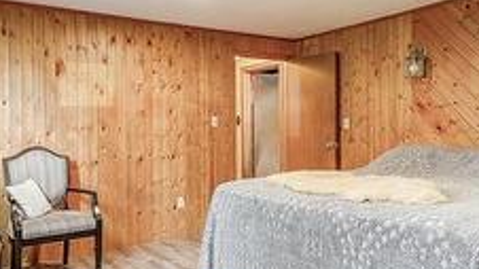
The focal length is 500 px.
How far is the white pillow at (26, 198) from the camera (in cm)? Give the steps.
Edge pixels: (18, 183), (40, 217)
Physical size ≈ 31.1 cm
Apparent size = √((40 - 18)² + (217 - 183)²) = 40 px
Distance = focal length × physical size / apparent size = 500 × 31.1 / 40 = 388.8 cm
